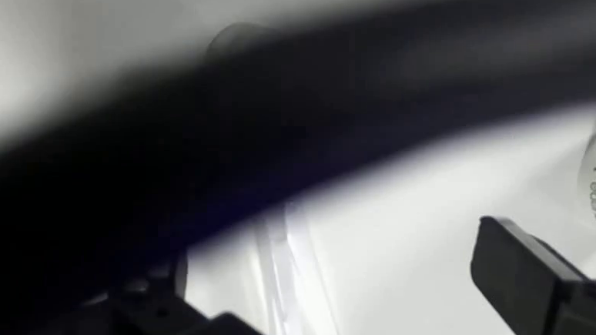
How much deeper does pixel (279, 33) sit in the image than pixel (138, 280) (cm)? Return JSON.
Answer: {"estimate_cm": 6.4}
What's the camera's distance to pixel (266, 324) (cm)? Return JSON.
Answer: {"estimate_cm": 20.0}
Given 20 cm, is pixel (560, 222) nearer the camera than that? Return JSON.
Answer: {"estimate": false}
